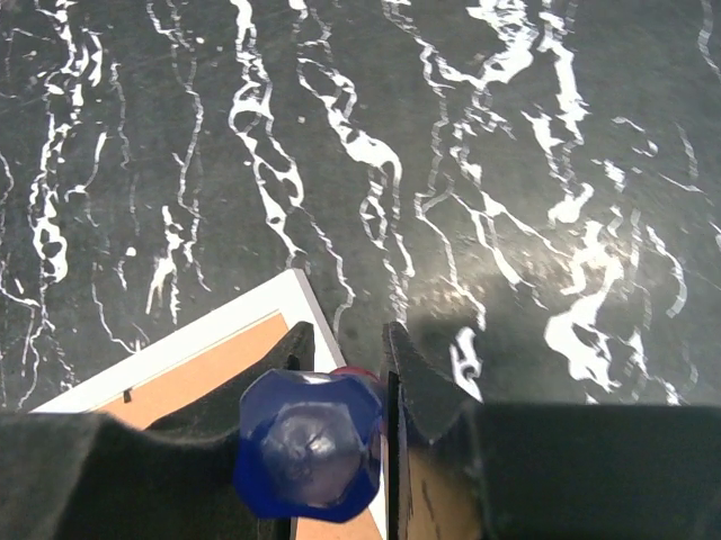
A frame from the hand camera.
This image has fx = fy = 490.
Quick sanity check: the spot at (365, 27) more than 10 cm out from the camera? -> yes
